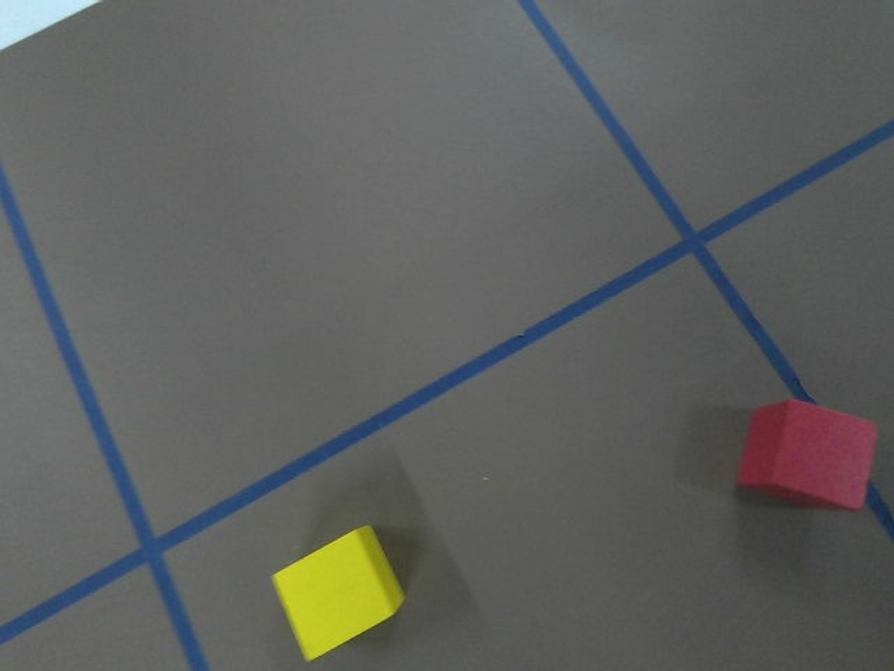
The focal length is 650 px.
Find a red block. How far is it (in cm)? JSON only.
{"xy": [808, 453], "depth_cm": 35.8}
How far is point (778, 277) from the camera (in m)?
0.431
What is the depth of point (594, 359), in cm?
42.4
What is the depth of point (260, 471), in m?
0.416
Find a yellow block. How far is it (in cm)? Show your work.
Location: (337, 593)
Opposite edges: (317, 550), (359, 634)
Apparent size = √((359 − 317)² + (634 − 550)²) = 94 px
True size ≈ 4.9 cm
Distance from the camera = focal length × true size / apparent size = 650 × 4.9 / 94 = 33.9 cm
